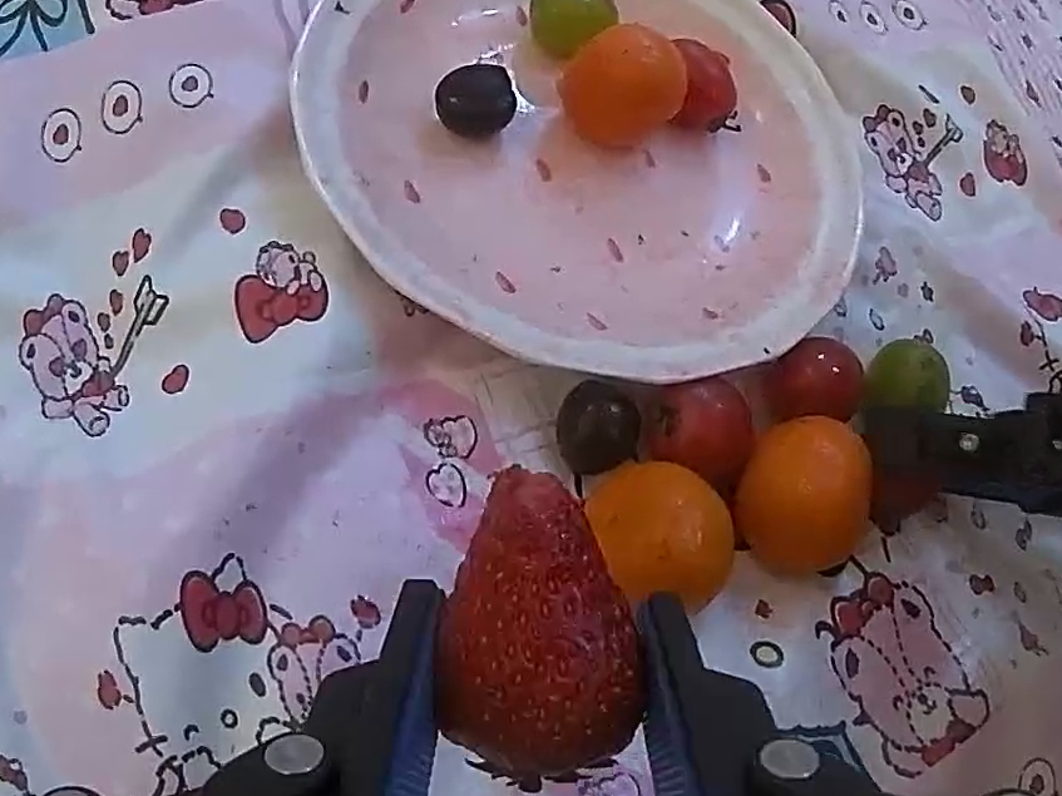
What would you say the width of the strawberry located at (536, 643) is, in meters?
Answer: 0.027
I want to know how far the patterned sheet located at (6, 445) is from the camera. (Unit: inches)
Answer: 6.8
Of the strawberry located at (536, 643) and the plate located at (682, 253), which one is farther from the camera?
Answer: plate
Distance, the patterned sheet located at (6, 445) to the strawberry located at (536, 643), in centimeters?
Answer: 16.2
